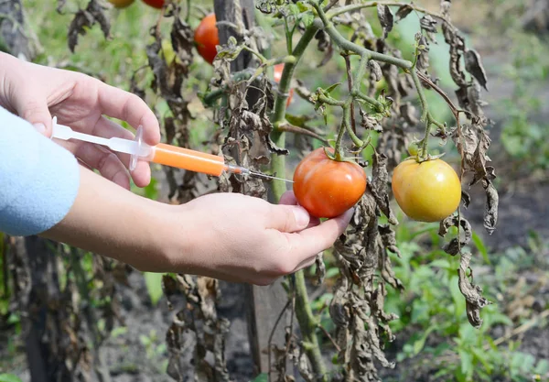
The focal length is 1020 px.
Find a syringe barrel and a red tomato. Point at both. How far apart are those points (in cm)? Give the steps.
Syringe barrel: at (188, 159), depth ≈ 89.1 cm
Red tomato: at (328, 184), depth ≈ 87.0 cm
Gap across the image ≈ 12.2 cm
Depth gap = 89.1 - 87.0 = 2.1 cm
Distance = √(gap across the image² + depth gap²) = √(12.2² + 2.1²) = 12.4 cm
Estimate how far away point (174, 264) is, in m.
0.840
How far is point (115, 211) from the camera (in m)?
0.810
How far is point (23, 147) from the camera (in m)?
0.781
